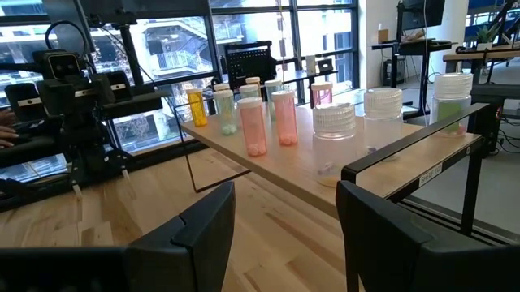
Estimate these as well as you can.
[request] What is the lateral distance, with direction, from the gripper tips to the white cap at (320,85) in cm? Reply in plain English.
[reply] 5.5 centimetres right, approximately.
[request] How far is the bottle at (284,97) from the end of the gripper fingers in cm? Reply in plain English.
[reply] The gap is 19.3 centimetres.
[request] In the image, to point at the white cap at (320,85), up or down for the end effector? Reply in plain English.
[reply] That's a move up.
[request] Does the TCP fall short of the white cap at (320,85) after 30 centimetres along its heading?
[reply] No.
